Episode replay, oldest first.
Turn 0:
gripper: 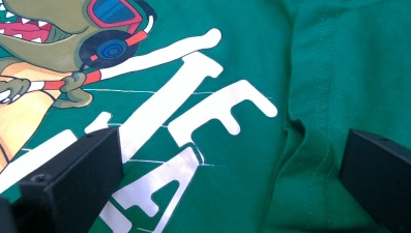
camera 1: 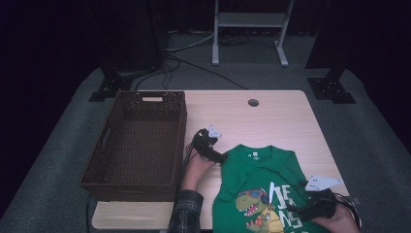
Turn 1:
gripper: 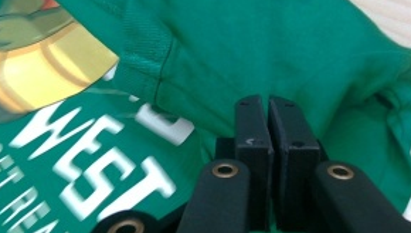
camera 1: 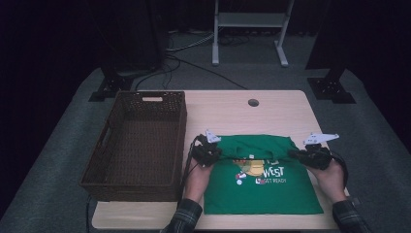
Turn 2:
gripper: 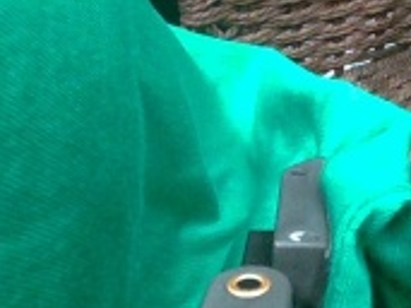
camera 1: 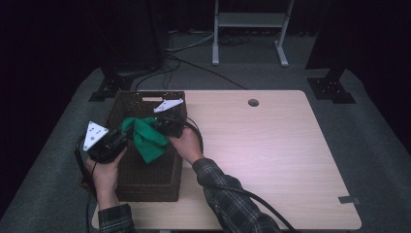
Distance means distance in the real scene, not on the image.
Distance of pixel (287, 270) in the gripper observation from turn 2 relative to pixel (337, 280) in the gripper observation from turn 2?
0.7 centimetres.
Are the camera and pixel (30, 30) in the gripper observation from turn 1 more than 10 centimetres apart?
Yes.
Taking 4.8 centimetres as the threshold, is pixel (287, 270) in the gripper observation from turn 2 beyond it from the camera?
Yes.
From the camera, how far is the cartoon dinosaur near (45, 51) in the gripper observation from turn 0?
12.8 centimetres.
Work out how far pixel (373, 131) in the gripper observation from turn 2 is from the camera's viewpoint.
10.1 centimetres.
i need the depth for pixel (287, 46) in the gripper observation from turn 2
28.5 centimetres.
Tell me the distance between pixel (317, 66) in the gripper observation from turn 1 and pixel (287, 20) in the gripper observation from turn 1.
3.4 centimetres.
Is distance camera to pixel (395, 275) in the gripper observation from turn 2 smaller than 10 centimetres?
Yes.
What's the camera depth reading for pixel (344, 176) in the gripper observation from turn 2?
8.5 centimetres.
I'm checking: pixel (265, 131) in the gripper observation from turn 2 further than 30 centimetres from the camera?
No.
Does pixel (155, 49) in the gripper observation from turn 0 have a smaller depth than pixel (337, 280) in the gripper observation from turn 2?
No.
